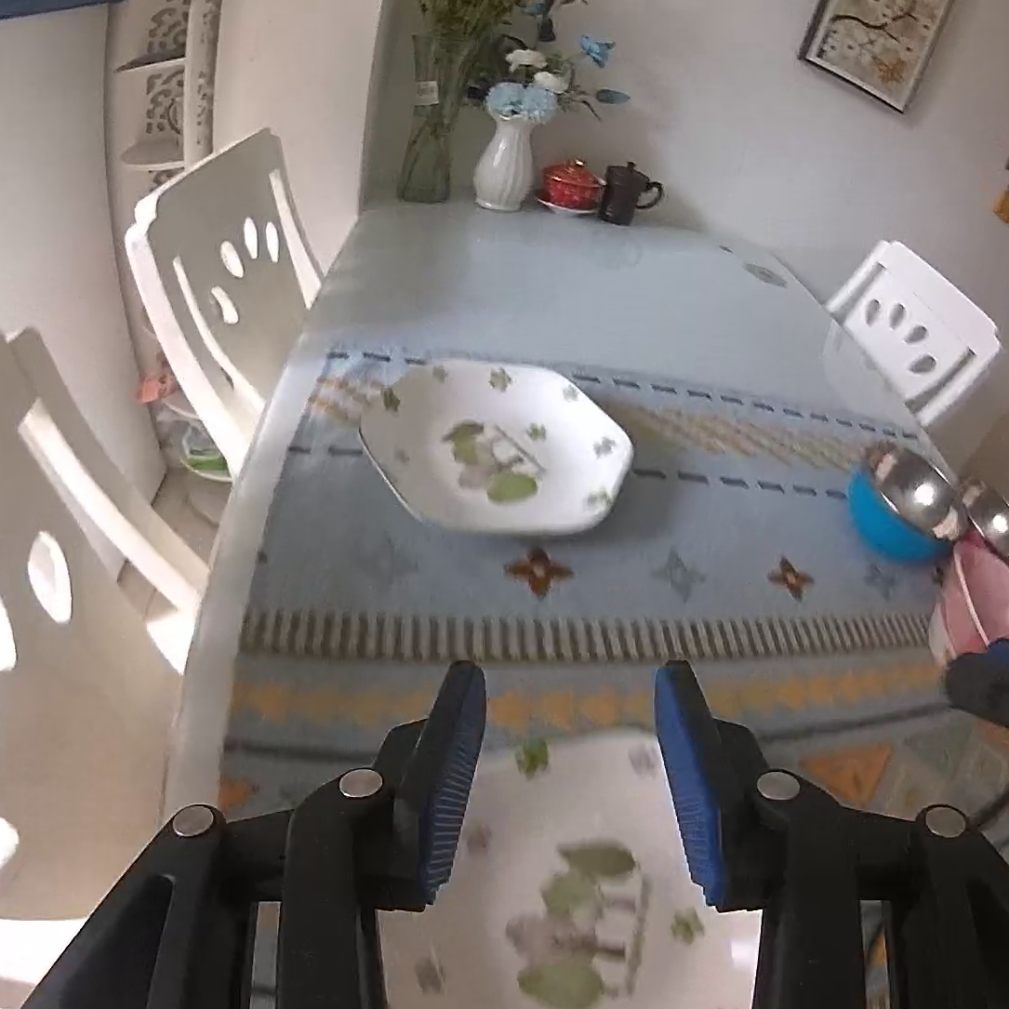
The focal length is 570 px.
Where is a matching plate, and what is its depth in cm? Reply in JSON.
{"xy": [497, 458], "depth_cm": 42.3}
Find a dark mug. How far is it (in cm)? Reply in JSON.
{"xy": [628, 193], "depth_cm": 85.6}
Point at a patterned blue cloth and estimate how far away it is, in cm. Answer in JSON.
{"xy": [665, 579], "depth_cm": 39.1}
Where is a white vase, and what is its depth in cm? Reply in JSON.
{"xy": [502, 161], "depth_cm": 75.7}
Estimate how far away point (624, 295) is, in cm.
68.5
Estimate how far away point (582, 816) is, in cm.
25.5
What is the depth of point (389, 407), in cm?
40.1
